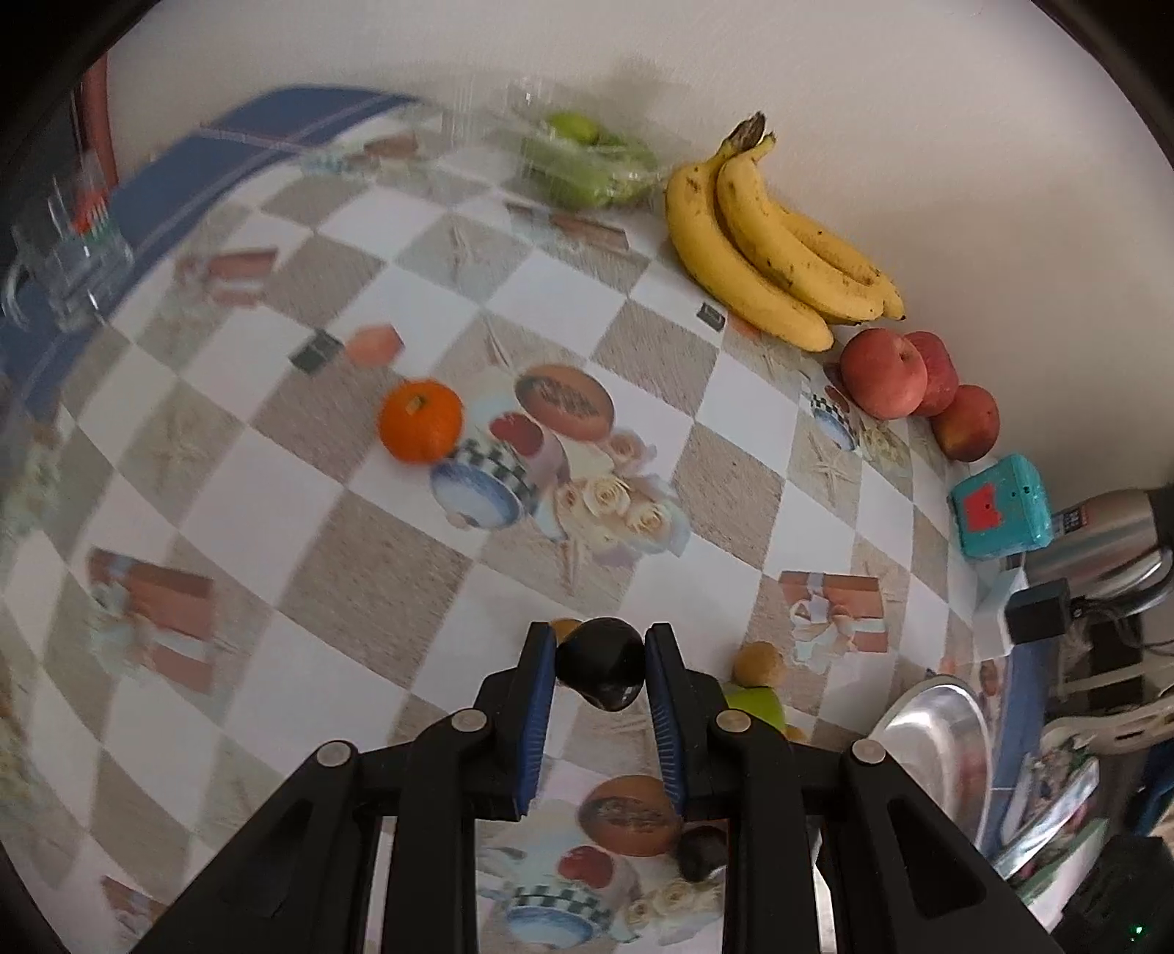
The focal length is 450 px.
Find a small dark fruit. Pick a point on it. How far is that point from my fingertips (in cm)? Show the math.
Where the fingertips would meet: at (594, 634), depth ~ 13.1 cm
Small dark fruit: at (600, 663), depth ~ 11.6 cm
Ahead = object depth - fingertip depth = 11.6 - 13.1 = -1.5 cm
Right of the fingertips ~ 0.2 cm
Down from the fingertips ~ 0.4 cm
Distance = sqrt(ahead**2 + right**2 + down**2) = sqrt((-1.5)**2 + 0.2**2 + 0.4**2) = 1.6 cm
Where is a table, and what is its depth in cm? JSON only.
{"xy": [309, 514], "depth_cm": 16.6}
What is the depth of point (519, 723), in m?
0.077
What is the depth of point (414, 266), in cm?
21.8
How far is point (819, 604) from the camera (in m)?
0.234
